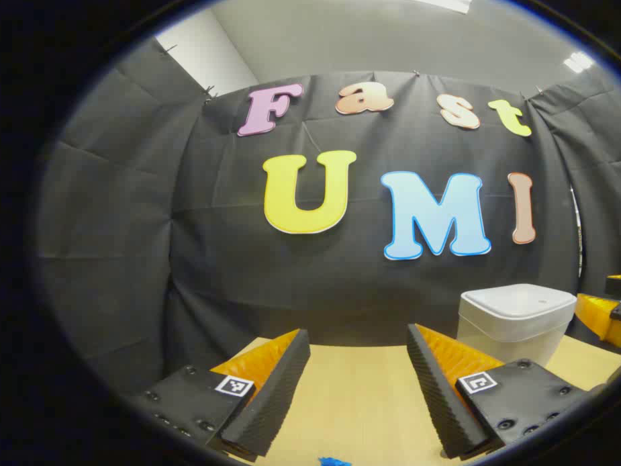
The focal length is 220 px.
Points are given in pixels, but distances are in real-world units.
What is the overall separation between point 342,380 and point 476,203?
829 mm

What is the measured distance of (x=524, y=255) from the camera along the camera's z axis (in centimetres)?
55.5

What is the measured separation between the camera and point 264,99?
88.8cm

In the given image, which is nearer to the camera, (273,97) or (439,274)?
(439,274)

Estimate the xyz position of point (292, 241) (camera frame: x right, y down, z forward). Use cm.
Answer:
(-6.4, 3.3, 75.1)

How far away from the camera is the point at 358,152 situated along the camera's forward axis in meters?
0.747

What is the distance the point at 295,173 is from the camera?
77.4 centimetres

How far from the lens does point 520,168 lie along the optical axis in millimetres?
584

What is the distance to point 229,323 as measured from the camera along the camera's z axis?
791mm

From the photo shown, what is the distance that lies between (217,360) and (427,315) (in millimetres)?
965

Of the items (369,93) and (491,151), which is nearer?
(491,151)

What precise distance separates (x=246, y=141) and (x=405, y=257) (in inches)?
33.71

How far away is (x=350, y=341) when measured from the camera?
27.01 inches

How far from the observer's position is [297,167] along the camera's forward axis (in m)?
0.774

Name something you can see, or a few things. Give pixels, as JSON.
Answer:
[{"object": "table", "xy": [356, 398]}]

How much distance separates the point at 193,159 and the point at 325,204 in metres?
0.746

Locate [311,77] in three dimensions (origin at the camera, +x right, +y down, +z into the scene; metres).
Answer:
(-0.053, -0.915, 0.847)

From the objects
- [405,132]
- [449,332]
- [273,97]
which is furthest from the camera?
[273,97]
